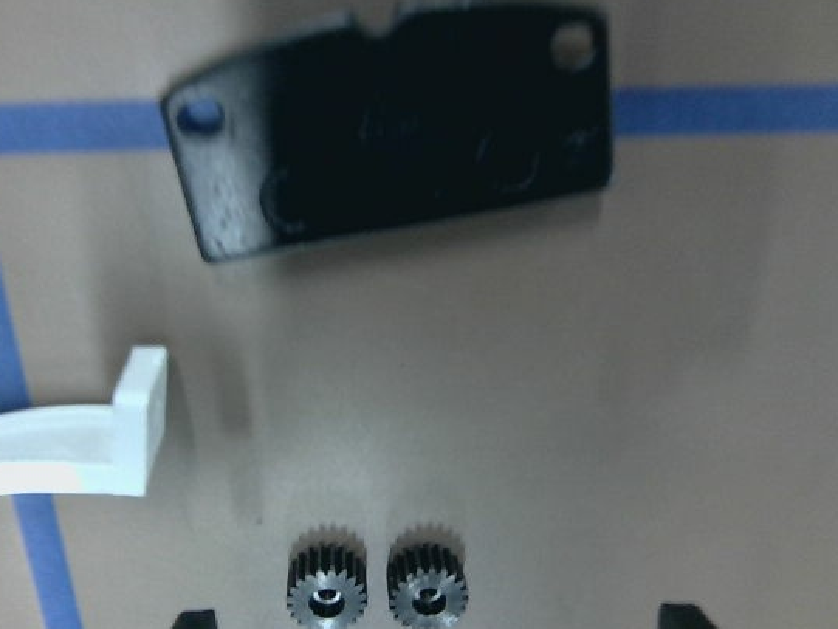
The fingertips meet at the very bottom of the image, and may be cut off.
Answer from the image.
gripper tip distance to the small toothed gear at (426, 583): 1.2 in
